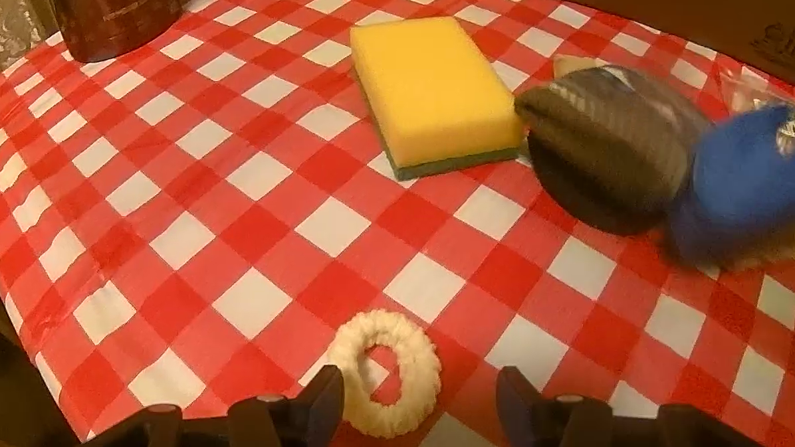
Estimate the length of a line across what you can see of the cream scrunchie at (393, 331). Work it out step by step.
True span ≈ 5.0 cm
Opposite edges: (369, 312), (404, 433)
Span in the image = √((404 − 369)² + (433 − 312)²) = 126 px
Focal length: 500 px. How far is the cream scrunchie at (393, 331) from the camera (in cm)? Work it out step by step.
Distance = focal length × true span ÷ span in the image = 500 × 5.0 ÷ 126 = 19.8 cm
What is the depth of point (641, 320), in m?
0.211
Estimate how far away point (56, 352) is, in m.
0.187
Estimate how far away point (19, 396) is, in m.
0.858
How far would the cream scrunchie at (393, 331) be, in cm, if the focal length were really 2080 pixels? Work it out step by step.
Distance = focal length × true span ÷ span in the image = 2080 × 5.0 ÷ 126 = 82.5 cm
